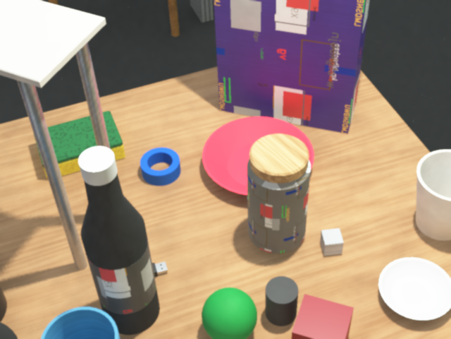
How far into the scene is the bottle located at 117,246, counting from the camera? Around 63.2 centimetres
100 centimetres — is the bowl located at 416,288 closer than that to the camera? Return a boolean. True
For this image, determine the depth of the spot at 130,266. Around 65.4 centimetres
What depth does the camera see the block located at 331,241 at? Around 78.3 centimetres
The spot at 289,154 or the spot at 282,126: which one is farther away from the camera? The spot at 282,126
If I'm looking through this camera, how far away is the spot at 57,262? Around 80.2 centimetres
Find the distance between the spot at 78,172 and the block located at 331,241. Around 33.7 centimetres
